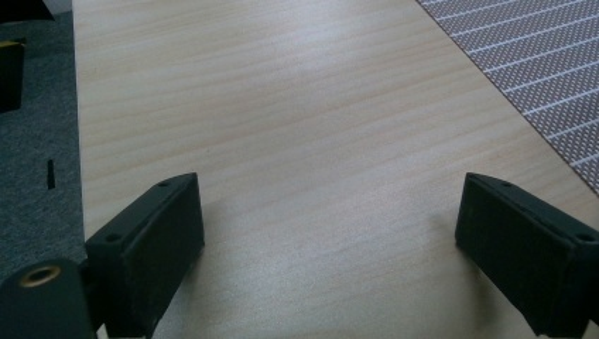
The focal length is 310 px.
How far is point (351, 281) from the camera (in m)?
0.095
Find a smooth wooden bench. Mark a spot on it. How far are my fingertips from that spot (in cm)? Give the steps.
Where the fingertips would meet: pixel (326, 189), depth ≈ 11.4 cm
Smooth wooden bench: pixel (297, 106), depth ≈ 12.7 cm
Ahead = object depth - fingertip depth = 12.7 - 11.4 = 1.3 cm
Right of the fingertips ≈ -1.1 cm
Down from the fingertips ≈ -3.4 cm
Straight-line distance = √(ahead² + right² + down²) = √(1.3² + (-1.1)² + (-3.4)²) = 3.8 cm
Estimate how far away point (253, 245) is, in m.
0.100
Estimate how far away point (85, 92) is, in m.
0.132
